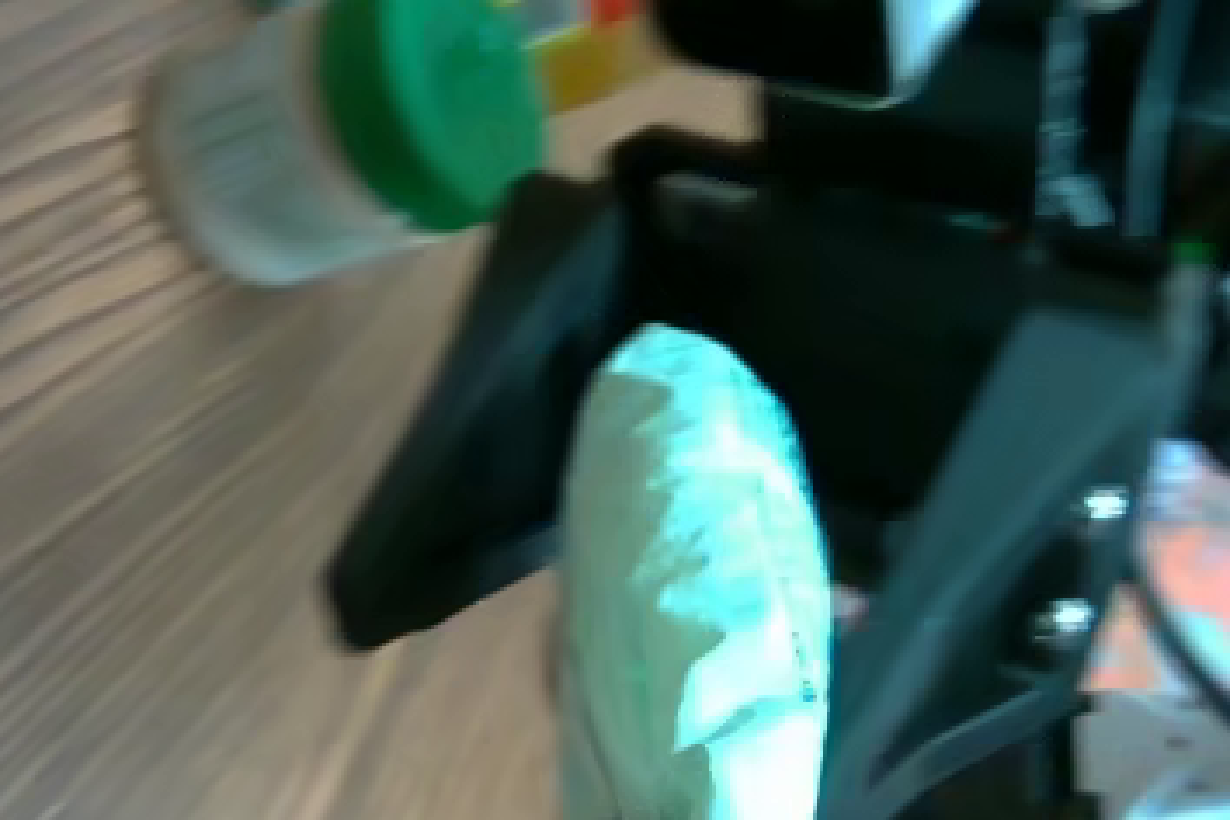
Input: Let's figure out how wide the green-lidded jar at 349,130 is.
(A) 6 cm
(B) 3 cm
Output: A
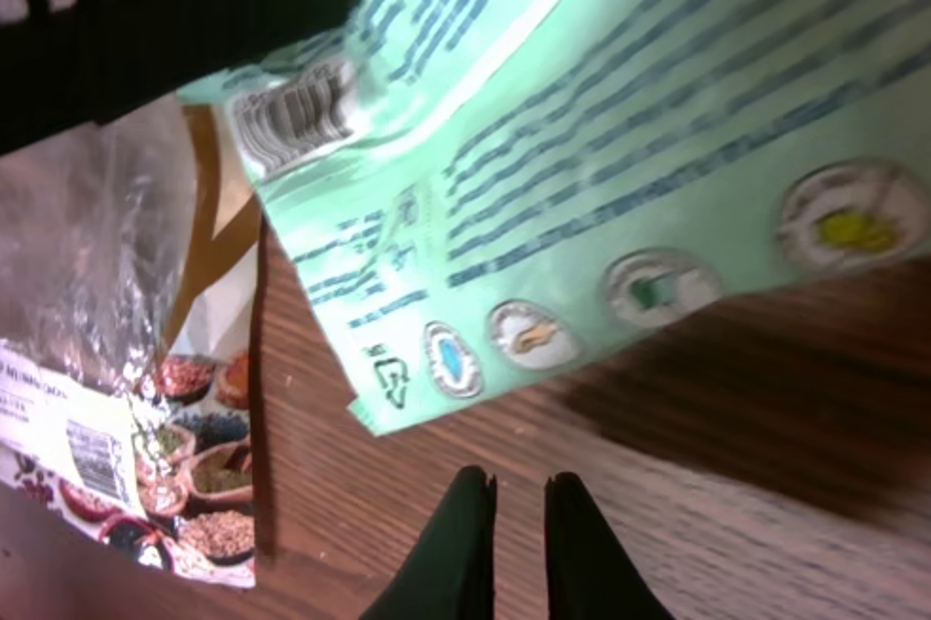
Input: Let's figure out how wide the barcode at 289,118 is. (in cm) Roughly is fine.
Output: 1 cm
